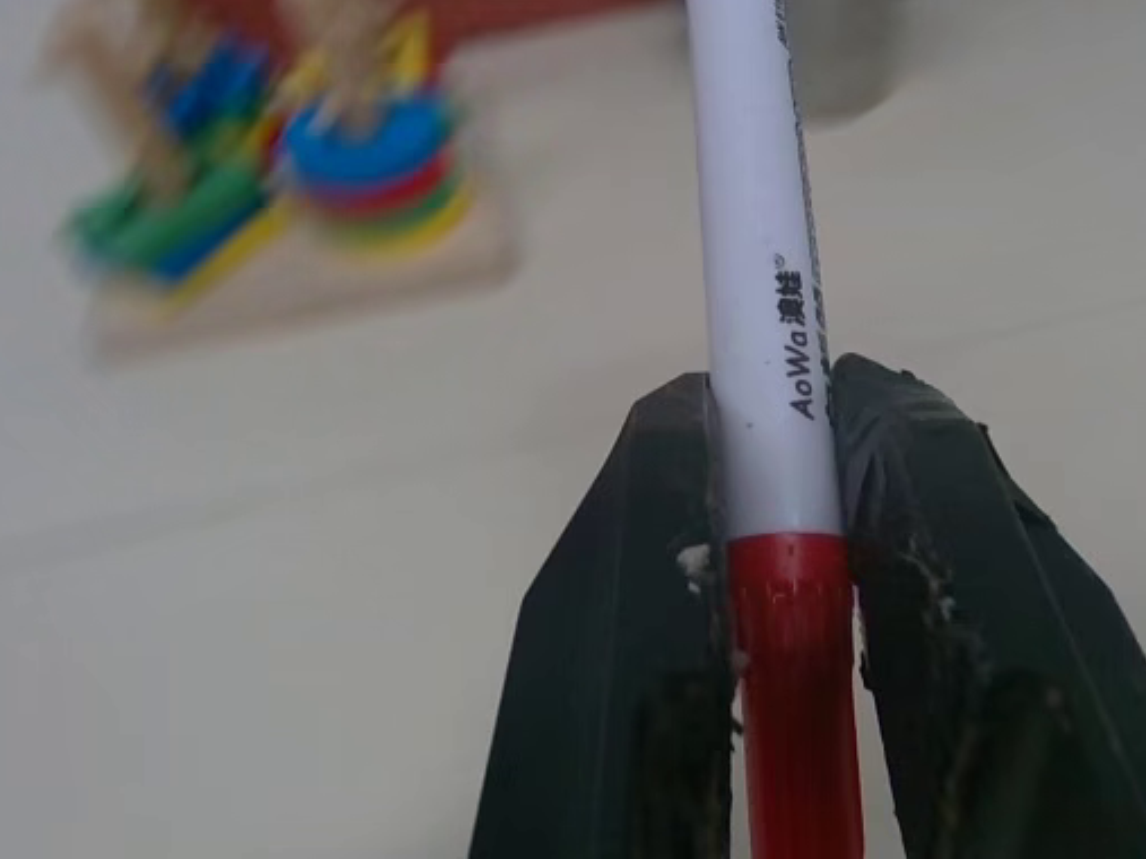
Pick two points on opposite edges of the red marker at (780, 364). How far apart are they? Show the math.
Actual span ~ 1.2 cm
Edge pixels: (709, 371), (826, 361)
Span in the image = sqrt((826 - 709)**2 + (371 - 361)**2) = 117 px
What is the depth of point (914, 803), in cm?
6.9
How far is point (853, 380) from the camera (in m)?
0.090
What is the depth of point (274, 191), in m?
0.307
